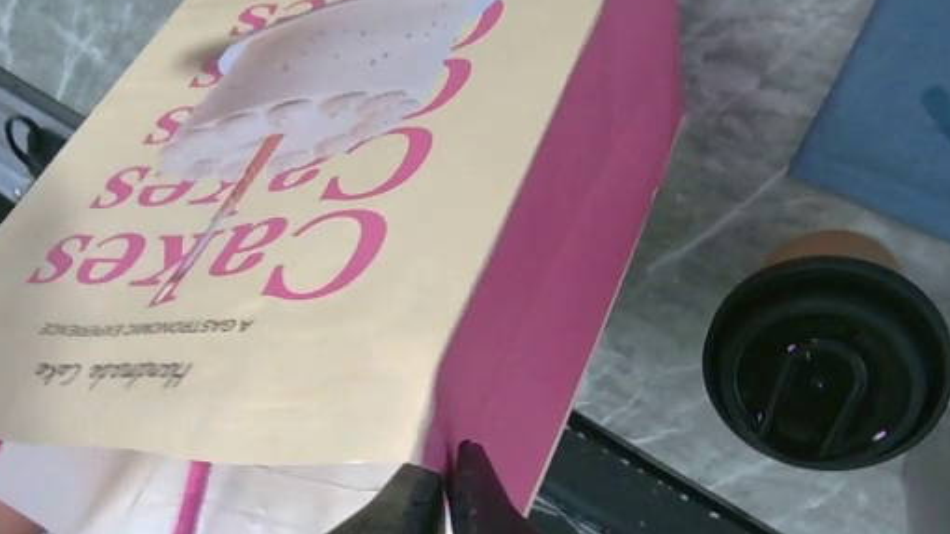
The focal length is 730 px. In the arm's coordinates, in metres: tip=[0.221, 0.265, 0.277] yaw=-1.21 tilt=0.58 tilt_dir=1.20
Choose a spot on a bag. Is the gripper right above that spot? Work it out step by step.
Bag: pixel (438, 110)
Where the gripper would land: (501, 403)
Error right in the picture ≈ -0.039 m
Error up in the picture ≈ 0.055 m
Picture right, in the arm's axes = (cos(yaw), sin(yaw)) = (cos(-1.21), sin(-1.21)) = (0.353, -0.936)
Picture up, in the arm's axes = (-sin(yaw), cos(yaw)) = (0.936, 0.353)
Move = error right × picture right + error up × picture up = -0.039 × (0.353, -0.936) + 0.055 × (0.936, 0.353) = (0.038, 0.056) m
New position = tip + move = (0.221, 0.265) + (0.038, 0.056) = (0.259, 0.321) m
Distance to move = √(0.038² + 0.056²) = 0.068 m
Lined up (within 0.02 m)? 0.068 ≥ 0.02, so no
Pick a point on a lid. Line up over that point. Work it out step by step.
Lid: pixel (827, 354)
Where the gripper would land: (501, 403)
Error right in the picture ≈ 0.068 m
Error up in the picture ≈ -0.036 m (measured parallel to the ground, though from here the point appears above the landing spot)
Picture right, in the arm's axes = (cos(yaw), sin(yaw)) = (cos(-1.21), sin(-1.21)) = (0.353, -0.936)
Picture up, in the arm's axes = (-sin(yaw), cos(yaw)) = (0.936, 0.353)
Move = error right × picture right + error up × picture up = 0.068 × (0.353, -0.936) + (-0.036) × (0.936, 0.353) = (-0.010, -0.076) m
New position = tip + move = (0.221, 0.265) + (-0.010, -0.076) = (0.211, 0.189) m
Distance to move = √((-0.010)² + (-0.076)²) = 0.077 m
Lined up already (within 0.02 m)? 0.077 ≥ 0.02, so no
